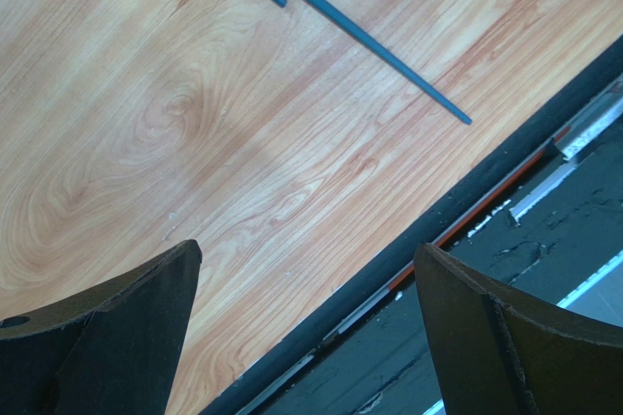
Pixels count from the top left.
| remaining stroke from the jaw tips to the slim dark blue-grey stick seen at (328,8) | 6 inches |
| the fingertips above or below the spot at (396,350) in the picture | Above |
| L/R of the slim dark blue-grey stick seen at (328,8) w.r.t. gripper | Right |
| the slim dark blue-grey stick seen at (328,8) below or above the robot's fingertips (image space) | Above |
